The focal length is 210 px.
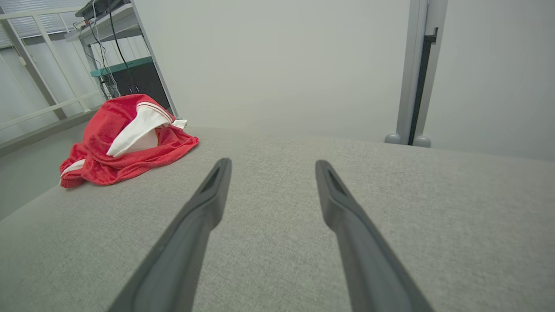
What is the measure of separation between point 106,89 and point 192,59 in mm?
1508

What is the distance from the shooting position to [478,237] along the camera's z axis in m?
0.170

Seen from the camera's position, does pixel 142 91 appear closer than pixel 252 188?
No

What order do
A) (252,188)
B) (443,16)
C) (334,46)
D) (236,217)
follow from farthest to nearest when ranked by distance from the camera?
(334,46), (443,16), (252,188), (236,217)

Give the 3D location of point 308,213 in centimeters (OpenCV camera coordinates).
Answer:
(3.3, 6.3, 22.0)

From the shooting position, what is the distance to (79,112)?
2.332 m

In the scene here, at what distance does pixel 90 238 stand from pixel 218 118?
0.722 meters

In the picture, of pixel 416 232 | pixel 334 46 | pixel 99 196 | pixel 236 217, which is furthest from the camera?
pixel 334 46

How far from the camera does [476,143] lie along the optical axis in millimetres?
489

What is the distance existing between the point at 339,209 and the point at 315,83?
597mm

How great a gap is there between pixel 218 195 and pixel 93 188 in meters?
0.395

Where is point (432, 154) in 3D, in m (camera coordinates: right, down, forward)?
(0.222, 0.001, 0.297)

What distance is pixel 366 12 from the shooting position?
0.478 m

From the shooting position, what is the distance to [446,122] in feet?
1.656

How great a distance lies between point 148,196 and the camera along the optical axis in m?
0.294

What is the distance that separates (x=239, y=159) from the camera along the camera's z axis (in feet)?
1.139

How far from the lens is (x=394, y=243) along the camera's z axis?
178 millimetres

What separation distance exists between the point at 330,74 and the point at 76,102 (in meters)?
2.944

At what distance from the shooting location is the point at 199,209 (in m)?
0.074

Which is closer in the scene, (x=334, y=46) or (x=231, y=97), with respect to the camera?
(x=334, y=46)

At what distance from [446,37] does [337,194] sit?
545 millimetres

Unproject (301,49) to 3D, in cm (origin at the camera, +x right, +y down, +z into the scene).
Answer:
(6.8, -29.2, 59.4)

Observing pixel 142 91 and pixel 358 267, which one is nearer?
pixel 358 267
